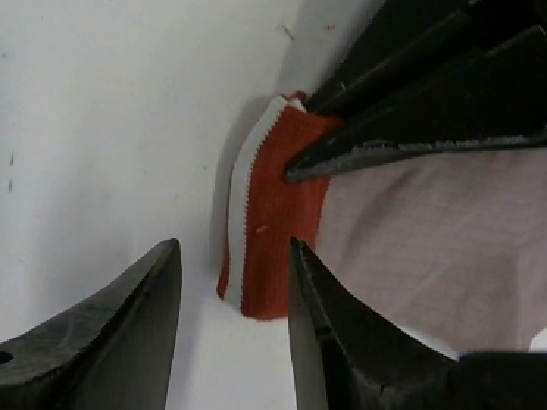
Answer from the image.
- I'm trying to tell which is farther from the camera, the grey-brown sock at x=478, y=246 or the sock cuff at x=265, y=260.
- the grey-brown sock
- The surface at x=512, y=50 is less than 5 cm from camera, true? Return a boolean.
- false
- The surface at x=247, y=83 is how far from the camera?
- 17.7 cm
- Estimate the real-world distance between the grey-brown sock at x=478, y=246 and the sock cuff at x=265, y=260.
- 9.4 cm
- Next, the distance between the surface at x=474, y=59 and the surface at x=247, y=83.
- 7.1 cm
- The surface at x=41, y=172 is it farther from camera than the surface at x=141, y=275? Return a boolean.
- true
